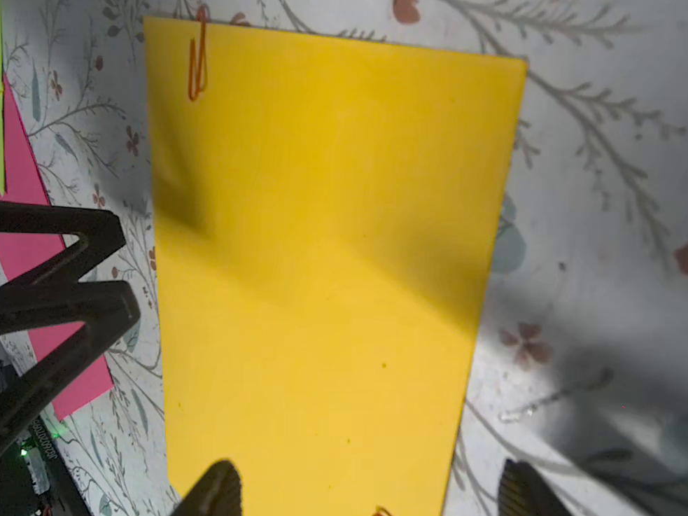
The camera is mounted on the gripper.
Query: Along the viewing direction, how far away is the surface at (153, 26) in cm? Tell me briefly.
Result: The surface at (153, 26) sits about 17.3 cm away.
Query: From the camera's point of view, which is nearer: the surface at (402, 88) or the surface at (215, 374)? Tell me briefly.
Result: Pretty sure it's the surface at (402, 88).
Query: Does the surface at (446, 354) appear closer to the camera than the surface at (521, 73) in this picture? (Y/N)
Result: N.
Query: Say which is nearer to the lens: the surface at (73, 73) or the surface at (456, 400). Tell me briefly.
Result: That's the surface at (456, 400).
